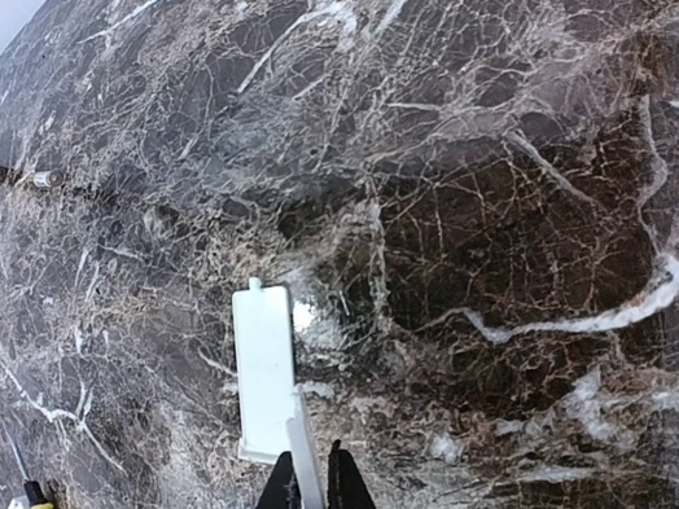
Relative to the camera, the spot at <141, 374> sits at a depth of 18.2 centimeters.
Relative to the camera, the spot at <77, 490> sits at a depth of 6.5 centimeters.
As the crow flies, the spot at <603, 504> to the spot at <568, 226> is 7.7 centimeters.
